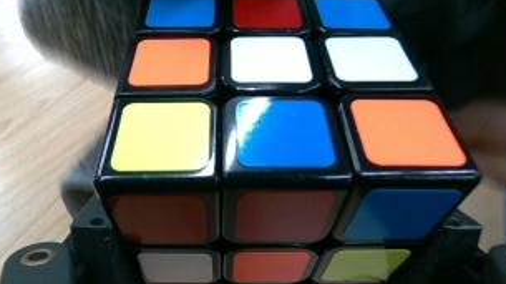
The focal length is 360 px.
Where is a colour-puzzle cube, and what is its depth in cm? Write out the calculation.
Location: (286, 173)
Opposite edges: (104, 147), (467, 155)
Size in pixels = sqrt((467 - 104)^2 + (155 - 147)^2) = 363 px
Actual size ≈ 6.4 cm
Distance from the camera = focal length * actual size / size in pixels = 360 * 6.4 / 363 = 6.3 cm
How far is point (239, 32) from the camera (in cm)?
8.3
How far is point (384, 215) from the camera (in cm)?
6.8
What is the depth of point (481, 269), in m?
0.076
